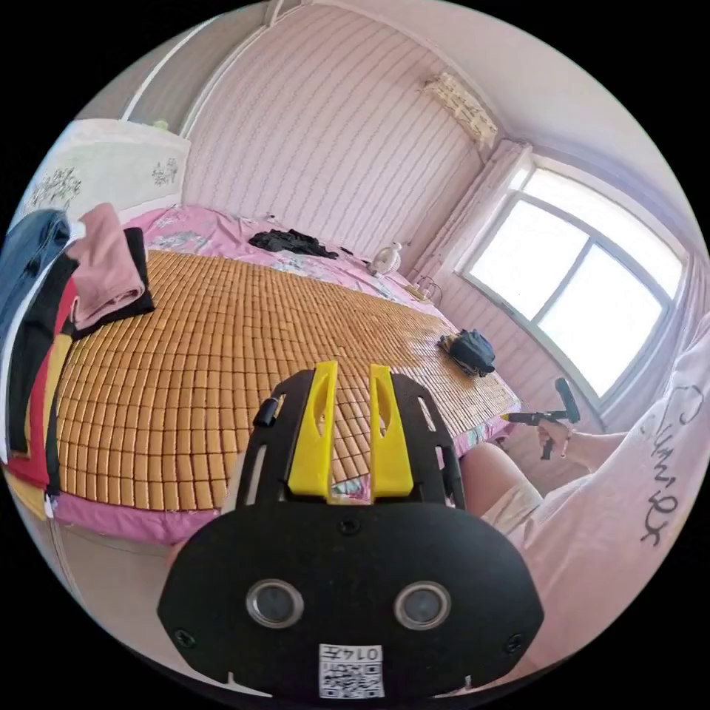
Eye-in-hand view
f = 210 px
How far back is the spot at pixel column 224, row 246 relative to the spot at pixel column 180, row 279, as seen by the camera?
31 cm

Distance of the spot at pixel column 245, row 342 from the lens?
47 cm

Roughly how far is the spot at pixel column 245, row 342 from the spot at pixel column 434, row 361 in the actual scene?
78 cm

Which sits closer to the camera, the spot at pixel column 434, row 361 or the spot at pixel column 435, row 200, in this frame?
the spot at pixel column 434, row 361

Determine the additional camera distance of the spot at pixel column 406, row 209 over the spot at pixel column 217, row 258.
125 cm

Measure how far the spot at pixel column 217, row 258 and the spot at pixel column 435, row 200 are from each other.
247 cm

